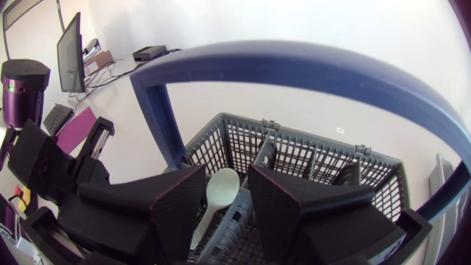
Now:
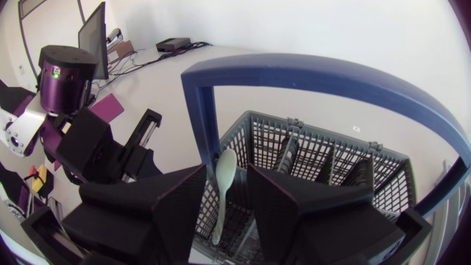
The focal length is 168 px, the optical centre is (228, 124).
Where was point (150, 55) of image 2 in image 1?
[127, 65]
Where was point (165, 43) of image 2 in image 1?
[141, 52]
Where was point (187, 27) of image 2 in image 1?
[163, 35]
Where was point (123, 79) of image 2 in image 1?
[101, 91]
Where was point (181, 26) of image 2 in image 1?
[157, 33]
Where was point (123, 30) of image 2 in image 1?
[101, 40]
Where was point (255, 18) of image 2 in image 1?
[230, 22]
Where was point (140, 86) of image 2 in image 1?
[116, 98]
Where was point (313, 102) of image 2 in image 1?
[291, 105]
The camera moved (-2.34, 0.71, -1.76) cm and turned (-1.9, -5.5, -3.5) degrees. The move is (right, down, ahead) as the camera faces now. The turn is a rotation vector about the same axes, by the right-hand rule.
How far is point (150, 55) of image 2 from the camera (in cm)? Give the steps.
In image 1: (127, 65)
Lens distortion: too large to triangulate
Estimated depth ≈ 93.6 cm
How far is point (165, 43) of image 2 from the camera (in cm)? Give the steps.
In image 1: (141, 52)
Lens distortion: too large to triangulate
Estimated depth ≈ 85.9 cm
